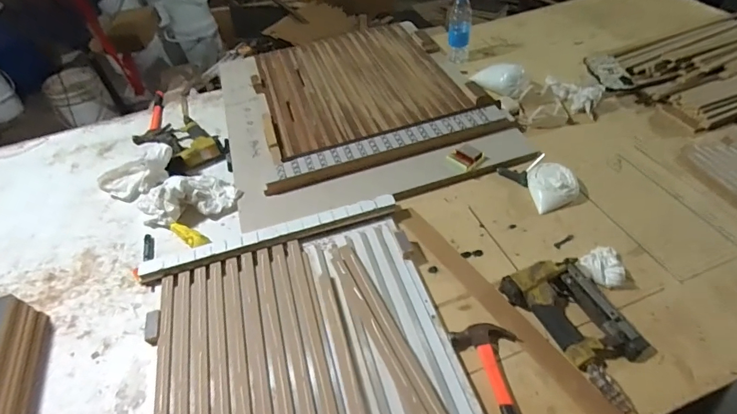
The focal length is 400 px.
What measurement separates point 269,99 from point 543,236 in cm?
80.7

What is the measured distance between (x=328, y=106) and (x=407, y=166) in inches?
12.90

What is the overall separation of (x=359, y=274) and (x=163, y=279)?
37.1 centimetres

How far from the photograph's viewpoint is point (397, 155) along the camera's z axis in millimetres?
925

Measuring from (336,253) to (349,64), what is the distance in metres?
0.727

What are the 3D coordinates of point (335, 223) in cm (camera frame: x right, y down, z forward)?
(-6.7, 3.3, 81.0)

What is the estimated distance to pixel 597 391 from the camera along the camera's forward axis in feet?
1.906

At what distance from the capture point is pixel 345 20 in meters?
2.413

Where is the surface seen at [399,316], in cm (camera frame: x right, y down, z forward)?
(5.2, 18.5, 67.6)

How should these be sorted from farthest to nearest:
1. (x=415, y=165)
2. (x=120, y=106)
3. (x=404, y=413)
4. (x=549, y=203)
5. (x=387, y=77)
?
(x=120, y=106)
(x=387, y=77)
(x=415, y=165)
(x=549, y=203)
(x=404, y=413)

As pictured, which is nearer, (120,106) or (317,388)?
(317,388)

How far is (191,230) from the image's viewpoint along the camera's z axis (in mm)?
850

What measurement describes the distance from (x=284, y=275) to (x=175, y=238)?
0.927ft

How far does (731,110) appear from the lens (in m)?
0.986

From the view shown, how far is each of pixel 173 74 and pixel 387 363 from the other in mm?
2241

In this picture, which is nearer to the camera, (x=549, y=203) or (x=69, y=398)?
(x=69, y=398)

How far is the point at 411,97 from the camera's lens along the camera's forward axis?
110.2 cm

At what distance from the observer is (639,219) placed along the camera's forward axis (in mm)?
806

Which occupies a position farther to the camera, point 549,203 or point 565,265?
point 549,203

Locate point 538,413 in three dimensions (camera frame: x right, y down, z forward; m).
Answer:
(0.247, 0.301, 0.585)

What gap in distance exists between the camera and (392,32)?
134.7cm

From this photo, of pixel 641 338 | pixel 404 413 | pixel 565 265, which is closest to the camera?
pixel 404 413

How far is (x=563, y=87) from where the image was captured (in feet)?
3.527
